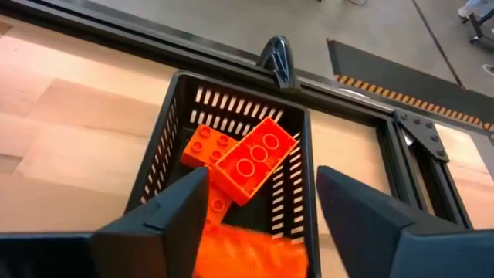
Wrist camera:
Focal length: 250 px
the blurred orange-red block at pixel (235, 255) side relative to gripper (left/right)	Left.
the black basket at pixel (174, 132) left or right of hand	Left.
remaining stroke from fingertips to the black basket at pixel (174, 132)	4 inches.
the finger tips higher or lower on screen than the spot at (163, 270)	Higher.
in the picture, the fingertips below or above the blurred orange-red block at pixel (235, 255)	Above.
